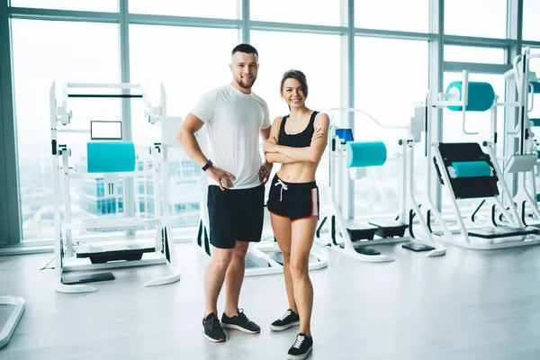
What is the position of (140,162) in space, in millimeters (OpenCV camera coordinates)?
(-1491, -203, 5695)

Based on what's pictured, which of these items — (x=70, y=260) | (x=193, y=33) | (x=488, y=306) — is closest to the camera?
(x=488, y=306)

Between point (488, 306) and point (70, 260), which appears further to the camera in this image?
point (70, 260)

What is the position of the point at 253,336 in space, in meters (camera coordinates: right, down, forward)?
(-0.09, 0.88, 2.78)

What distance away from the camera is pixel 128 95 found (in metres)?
4.09

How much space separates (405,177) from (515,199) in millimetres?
1761

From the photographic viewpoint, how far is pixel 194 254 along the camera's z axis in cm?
487

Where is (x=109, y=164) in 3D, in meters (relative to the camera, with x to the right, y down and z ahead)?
(-1.28, -0.13, 3.92)

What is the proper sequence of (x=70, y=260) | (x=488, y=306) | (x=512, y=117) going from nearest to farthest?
(x=488, y=306)
(x=70, y=260)
(x=512, y=117)

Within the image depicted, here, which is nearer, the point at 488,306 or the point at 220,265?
the point at 220,265

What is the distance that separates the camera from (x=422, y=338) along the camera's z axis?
2.71m

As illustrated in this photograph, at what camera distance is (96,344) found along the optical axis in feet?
8.78

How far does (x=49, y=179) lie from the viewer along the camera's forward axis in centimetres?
522

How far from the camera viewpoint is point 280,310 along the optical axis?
3201 millimetres

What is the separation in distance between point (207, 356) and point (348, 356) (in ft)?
2.34

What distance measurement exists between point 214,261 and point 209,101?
88 cm

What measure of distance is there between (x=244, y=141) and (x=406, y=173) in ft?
9.72

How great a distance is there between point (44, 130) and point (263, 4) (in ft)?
9.15

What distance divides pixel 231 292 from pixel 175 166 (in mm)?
2960

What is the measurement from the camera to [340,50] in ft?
19.9

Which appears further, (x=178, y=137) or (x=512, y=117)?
(x=512, y=117)

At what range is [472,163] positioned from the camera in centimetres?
523

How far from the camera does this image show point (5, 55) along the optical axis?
4.92 metres
